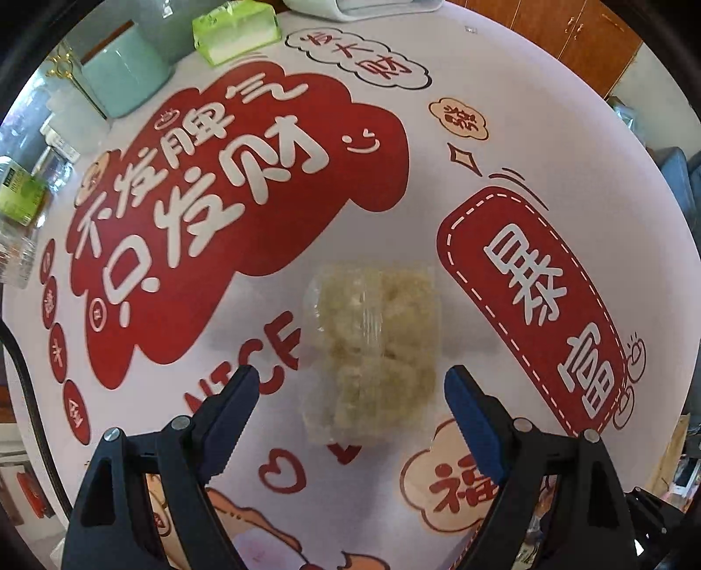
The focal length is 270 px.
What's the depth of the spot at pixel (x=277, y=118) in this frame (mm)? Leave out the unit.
179

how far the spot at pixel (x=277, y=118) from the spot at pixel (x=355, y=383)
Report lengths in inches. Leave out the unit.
8.0

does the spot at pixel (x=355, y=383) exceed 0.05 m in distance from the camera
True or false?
True.

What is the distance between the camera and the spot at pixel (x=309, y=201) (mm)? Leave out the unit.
160

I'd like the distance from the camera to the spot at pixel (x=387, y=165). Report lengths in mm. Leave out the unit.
164

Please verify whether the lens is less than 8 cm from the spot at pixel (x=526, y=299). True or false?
False.

